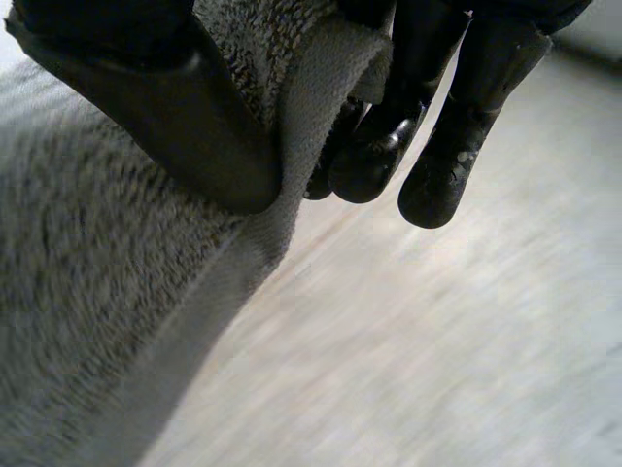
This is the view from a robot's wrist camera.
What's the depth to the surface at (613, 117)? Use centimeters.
About 83.2 cm
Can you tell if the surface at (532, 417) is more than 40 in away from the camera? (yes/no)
No
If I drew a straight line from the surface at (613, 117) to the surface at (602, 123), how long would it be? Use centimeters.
About 3.8 cm
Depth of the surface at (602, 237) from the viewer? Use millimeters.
About 651 mm
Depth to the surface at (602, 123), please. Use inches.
About 32.4 in
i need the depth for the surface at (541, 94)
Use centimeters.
About 87.7 cm
